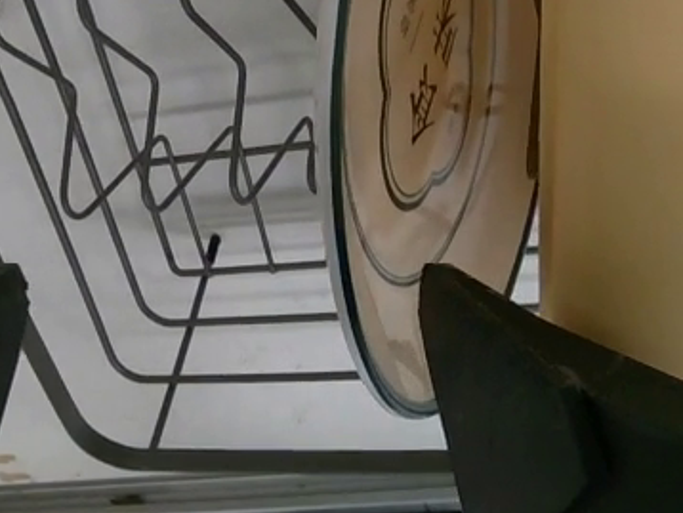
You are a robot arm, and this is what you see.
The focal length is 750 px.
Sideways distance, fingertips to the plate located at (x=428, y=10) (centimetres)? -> 5.2 centimetres to the right, more or less.
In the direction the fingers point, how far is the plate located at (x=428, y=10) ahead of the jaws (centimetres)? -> 7.3 centimetres.
